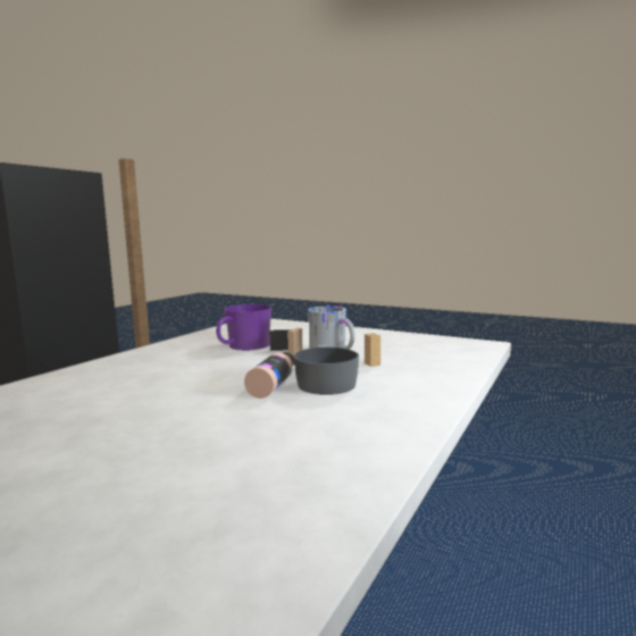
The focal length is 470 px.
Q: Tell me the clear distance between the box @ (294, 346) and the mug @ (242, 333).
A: 83 mm.
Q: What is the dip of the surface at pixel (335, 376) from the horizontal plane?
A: 85 deg.
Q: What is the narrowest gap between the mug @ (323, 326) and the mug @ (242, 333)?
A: 103 mm.
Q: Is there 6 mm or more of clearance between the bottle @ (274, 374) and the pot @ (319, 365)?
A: Yep.
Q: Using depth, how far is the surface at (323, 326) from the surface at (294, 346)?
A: 73 mm.
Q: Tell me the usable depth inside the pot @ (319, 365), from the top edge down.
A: 46 mm.
